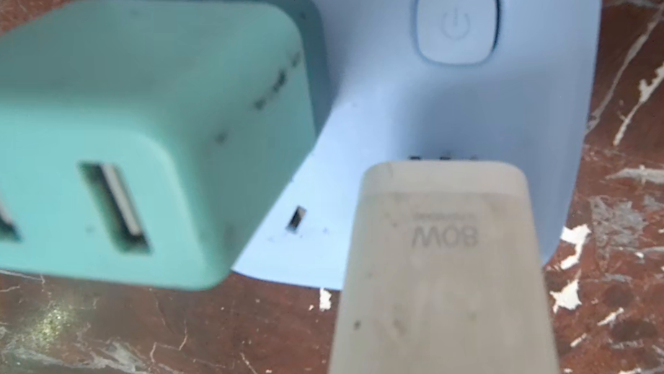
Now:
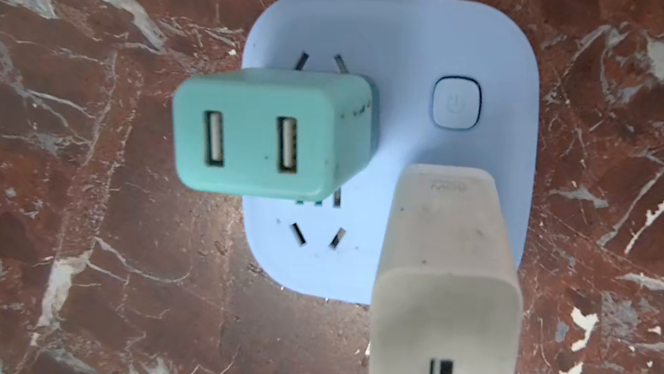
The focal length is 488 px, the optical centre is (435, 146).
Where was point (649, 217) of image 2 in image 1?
[644, 90]
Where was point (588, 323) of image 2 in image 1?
[578, 236]
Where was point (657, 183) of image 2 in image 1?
[650, 39]
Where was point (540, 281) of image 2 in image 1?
hidden
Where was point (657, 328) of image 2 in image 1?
out of view
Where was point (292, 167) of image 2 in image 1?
moved
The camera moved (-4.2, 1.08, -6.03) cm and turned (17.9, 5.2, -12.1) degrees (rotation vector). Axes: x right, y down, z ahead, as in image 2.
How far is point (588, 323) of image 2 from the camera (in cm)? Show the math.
In image 1: (578, 236)
Lens distortion: small, but non-square pixels can throw off triangulation
Depth by eye ≈ 19.5 cm
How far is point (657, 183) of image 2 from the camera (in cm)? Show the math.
In image 1: (650, 39)
Lens distortion: small, but non-square pixels can throw off triangulation
Depth by eye ≈ 18.3 cm
